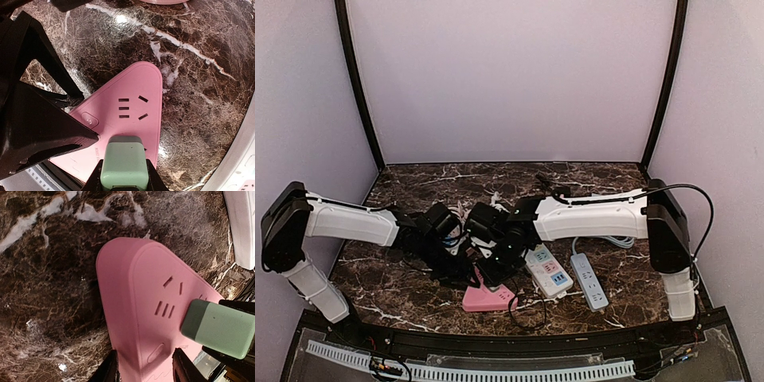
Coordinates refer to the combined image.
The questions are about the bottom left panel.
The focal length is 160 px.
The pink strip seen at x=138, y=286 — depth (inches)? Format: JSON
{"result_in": 2.6}
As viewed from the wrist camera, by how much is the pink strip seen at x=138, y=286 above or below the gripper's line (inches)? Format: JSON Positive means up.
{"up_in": 2.2}
